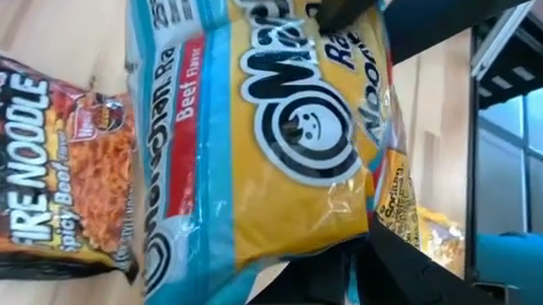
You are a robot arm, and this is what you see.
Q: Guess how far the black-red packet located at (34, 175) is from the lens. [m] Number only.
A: 0.231
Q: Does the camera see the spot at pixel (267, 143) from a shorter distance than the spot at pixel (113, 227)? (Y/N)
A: Y
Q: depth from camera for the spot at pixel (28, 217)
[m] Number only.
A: 0.229
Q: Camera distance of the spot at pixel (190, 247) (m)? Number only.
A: 0.081
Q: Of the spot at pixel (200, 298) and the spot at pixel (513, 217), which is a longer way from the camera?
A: spot at pixel (513, 217)
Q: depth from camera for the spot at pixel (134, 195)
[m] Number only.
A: 0.256
